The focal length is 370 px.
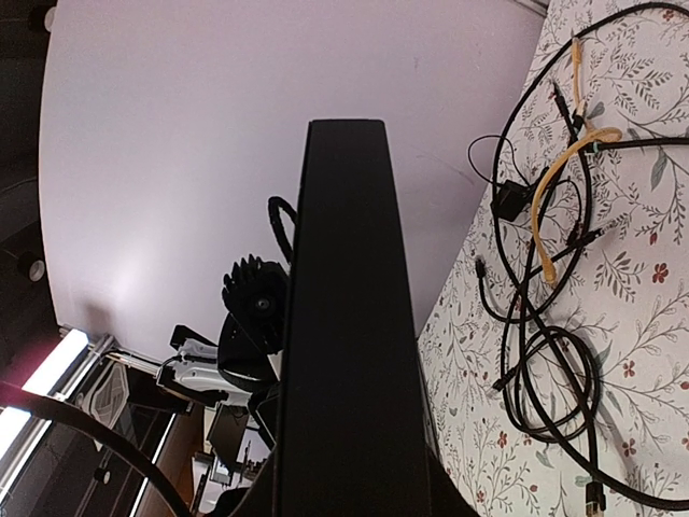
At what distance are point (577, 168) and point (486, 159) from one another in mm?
284

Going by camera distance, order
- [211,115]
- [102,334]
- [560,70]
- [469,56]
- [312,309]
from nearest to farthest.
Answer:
[312,309]
[560,70]
[469,56]
[211,115]
[102,334]

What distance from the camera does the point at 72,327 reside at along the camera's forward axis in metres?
0.83

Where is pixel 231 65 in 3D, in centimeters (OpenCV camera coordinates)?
(-19.7, -33.0, 55.4)

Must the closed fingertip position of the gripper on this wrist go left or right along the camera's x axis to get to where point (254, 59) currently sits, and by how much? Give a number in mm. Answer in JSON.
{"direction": "left", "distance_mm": 157}

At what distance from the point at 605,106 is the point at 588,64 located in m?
0.08

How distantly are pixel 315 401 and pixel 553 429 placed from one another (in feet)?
0.95

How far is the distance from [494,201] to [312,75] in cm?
35.9

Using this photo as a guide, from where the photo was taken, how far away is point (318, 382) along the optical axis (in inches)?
2.48

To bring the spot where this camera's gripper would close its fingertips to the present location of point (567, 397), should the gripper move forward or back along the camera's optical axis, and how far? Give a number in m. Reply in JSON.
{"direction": "forward", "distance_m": 0.188}

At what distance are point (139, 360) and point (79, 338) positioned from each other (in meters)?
0.18

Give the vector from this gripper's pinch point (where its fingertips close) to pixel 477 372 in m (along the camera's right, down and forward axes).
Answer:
(0.179, 0.106, 0.371)

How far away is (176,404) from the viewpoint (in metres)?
0.90

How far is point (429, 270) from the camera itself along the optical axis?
2.403 ft

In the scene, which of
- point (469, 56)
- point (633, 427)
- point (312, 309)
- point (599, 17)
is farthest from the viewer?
point (469, 56)

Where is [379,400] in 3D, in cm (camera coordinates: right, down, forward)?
(0.6, 2.5, 6.1)

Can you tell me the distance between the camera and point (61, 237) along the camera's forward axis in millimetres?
703

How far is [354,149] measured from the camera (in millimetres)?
106

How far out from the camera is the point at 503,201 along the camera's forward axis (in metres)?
0.46

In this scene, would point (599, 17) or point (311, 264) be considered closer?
point (311, 264)

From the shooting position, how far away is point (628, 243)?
10.12 inches

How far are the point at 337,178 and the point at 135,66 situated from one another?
67.9cm

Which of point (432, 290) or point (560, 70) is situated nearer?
point (560, 70)

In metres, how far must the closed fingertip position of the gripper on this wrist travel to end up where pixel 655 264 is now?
0.28

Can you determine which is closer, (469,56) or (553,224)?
(553,224)

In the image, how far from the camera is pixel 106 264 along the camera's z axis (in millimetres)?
734

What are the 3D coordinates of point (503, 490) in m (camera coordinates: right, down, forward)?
(0.170, 0.252, 0.316)
